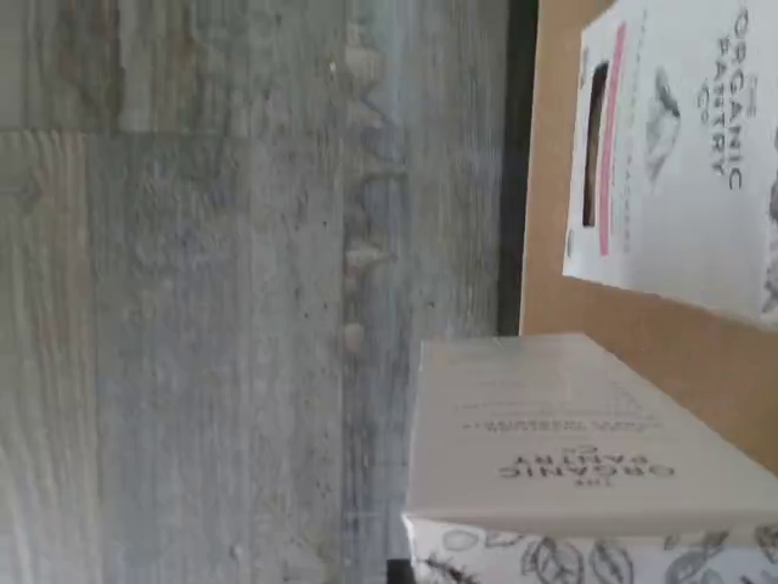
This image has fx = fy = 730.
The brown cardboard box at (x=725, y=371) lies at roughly 38.5 cm from the camera.
